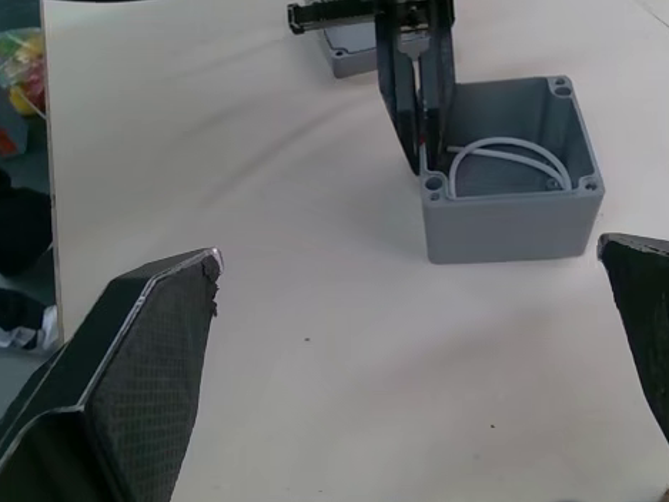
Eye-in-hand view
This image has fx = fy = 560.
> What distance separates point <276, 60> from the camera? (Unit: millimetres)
Its depth is about 362 millimetres.
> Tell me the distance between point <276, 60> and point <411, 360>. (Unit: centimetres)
22.6 centimetres or so.
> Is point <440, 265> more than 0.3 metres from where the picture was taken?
No
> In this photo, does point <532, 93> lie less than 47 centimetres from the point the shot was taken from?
Yes
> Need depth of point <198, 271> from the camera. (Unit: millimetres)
96 millimetres.
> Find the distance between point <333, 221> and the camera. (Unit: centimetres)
I'd estimate 27.7 centimetres.
